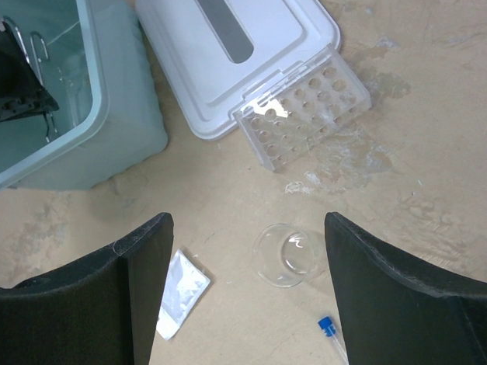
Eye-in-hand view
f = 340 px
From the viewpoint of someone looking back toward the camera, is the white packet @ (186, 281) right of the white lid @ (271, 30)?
yes
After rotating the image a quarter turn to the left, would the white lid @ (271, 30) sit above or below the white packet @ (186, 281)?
above
